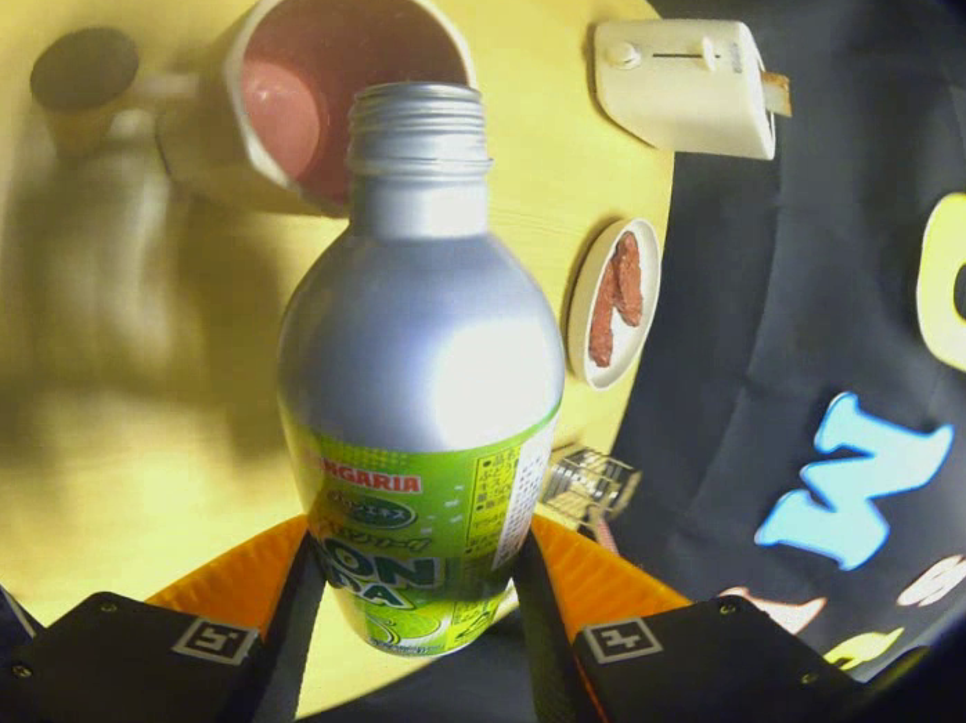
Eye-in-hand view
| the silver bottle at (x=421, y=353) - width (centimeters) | 6 |
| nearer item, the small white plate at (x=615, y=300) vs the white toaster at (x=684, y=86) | white toaster |
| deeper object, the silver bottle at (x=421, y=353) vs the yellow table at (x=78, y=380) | yellow table |
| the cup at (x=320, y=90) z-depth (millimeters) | 202 |
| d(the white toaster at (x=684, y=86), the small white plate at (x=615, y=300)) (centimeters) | 28 |
